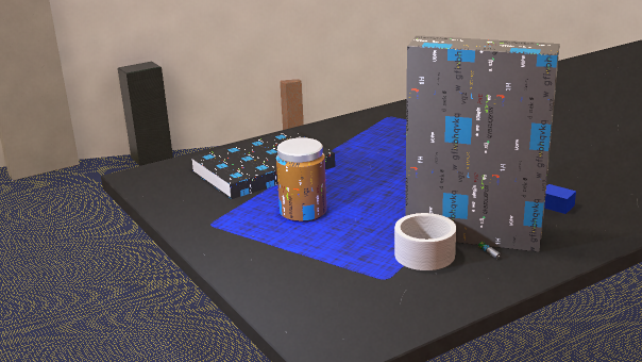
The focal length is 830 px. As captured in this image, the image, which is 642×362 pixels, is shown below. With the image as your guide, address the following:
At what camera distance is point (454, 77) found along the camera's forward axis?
116.9cm

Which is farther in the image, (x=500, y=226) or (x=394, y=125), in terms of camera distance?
(x=394, y=125)

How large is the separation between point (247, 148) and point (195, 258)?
1.193 ft

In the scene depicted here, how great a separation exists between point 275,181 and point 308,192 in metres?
0.170

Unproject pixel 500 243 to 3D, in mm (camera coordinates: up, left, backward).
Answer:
(-95, -275, -1254)

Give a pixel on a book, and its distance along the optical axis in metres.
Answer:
(247,165), 1.506 metres

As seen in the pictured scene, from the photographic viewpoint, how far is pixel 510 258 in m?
1.228

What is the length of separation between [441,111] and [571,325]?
1701mm

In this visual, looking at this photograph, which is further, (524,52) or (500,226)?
(500,226)

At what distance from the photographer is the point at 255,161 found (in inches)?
59.94

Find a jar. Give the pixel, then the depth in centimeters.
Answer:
(301, 179), 132.0 centimeters

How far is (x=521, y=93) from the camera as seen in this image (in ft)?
3.767

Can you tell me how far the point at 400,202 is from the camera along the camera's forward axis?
1.411 metres

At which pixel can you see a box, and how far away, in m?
(480, 135), 1.193 m

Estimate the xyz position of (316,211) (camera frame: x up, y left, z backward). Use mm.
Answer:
(-49, 8, -1352)

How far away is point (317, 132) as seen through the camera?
1.721m

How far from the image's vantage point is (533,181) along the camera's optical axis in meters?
1.197

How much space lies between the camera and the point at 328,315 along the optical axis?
1.111 m

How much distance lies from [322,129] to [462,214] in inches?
21.71
